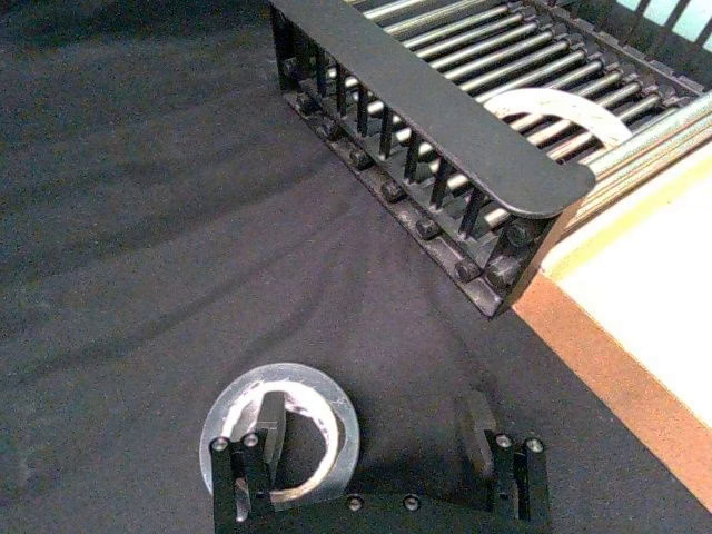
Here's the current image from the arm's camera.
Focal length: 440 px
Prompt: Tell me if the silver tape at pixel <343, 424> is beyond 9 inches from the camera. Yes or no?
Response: No.

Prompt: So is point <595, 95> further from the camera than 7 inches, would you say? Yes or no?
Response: Yes.

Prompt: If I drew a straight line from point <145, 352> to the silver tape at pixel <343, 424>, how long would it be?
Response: 4.2 inches.

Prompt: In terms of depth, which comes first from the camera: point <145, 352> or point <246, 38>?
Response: Point <145, 352>.

